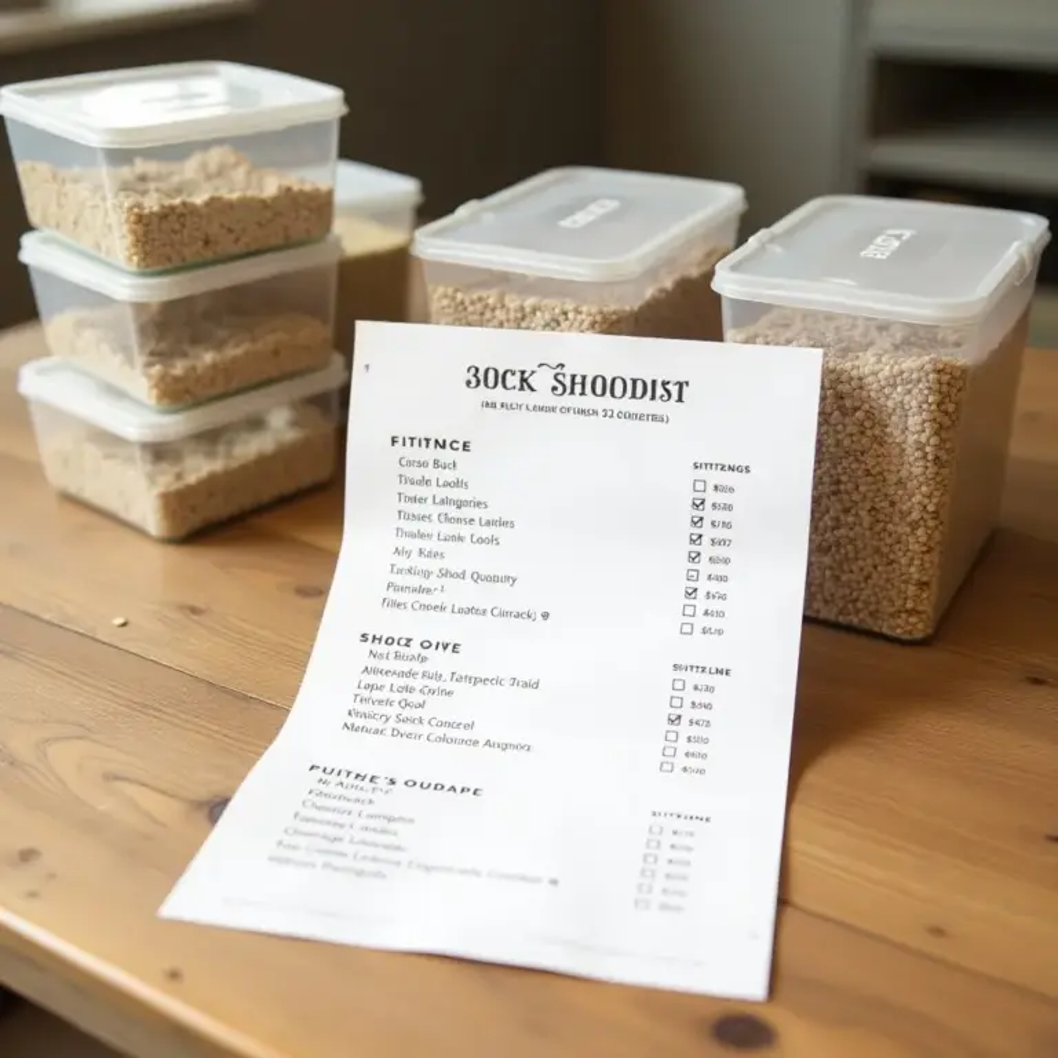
Measured point to point, the food storage bin at [896, 387] and the printed checklist paper at [547, 666] are 19.4 centimetres apart.
To fit around the printed checklist paper, the fingers should spread 20.8 centimetres.
The width across the food storage bin at [896, 387] works out to 13.2 centimetres.
Along the camera's viewing axis, the printed checklist paper is 88.9 centimetres out.
